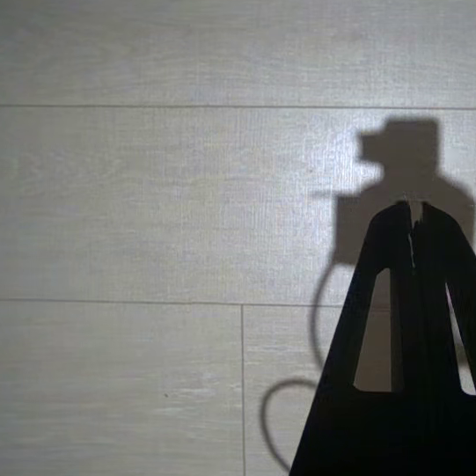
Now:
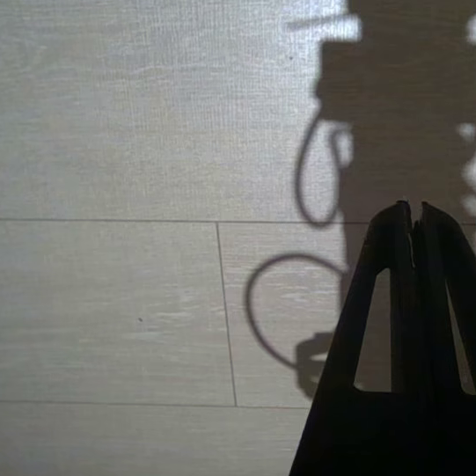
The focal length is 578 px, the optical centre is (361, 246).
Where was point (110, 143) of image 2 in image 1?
[160, 236]
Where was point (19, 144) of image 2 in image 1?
[86, 237]
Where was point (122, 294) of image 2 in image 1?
[153, 369]
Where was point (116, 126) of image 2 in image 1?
[167, 222]
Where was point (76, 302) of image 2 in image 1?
[111, 377]
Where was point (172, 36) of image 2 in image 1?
[220, 154]
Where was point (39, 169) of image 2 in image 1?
[98, 257]
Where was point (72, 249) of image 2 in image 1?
[115, 327]
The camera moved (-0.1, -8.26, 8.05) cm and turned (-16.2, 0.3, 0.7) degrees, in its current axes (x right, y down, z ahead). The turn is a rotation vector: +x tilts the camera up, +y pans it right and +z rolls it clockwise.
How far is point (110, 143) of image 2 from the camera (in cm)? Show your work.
In image 1: (160, 236)
Lens distortion: small
Without the rotation = (160, 236) rotated by (16.2, -0.3, -0.7) degrees = (146, 70)
Parallax in y = 70 − 143 = -73 px
Pixels from centre = 70 − 246 = -176 px
Depth = (focal length × move down − pixels from centre × move ahead) / parallax = (578 × (-8.26) − (-176) × 8.05) / (-73) = (-4774.28 − (-1416.8)) / (-73) = -3357.48 / (-73) = 46.0 cm
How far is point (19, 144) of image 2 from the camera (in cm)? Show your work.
In image 1: (86, 237)
Lens distortion: small
Without the rotation = (86, 237) rotated by (16.2, -0.3, -0.7) degrees = (69, 72)
Parallax in y = 72 − 144 = -72 px
Pixels from centre = 72 − 246 = -174 px
Depth = (focal length × move down − pixels from centre × move ahead) / parallax = (578 × (-8.26) − (-174) × 8.05) / (-72) = (-4774.28 − (-1400.7)) / (-72) = -3373.58 / (-72) = 46.9 cm
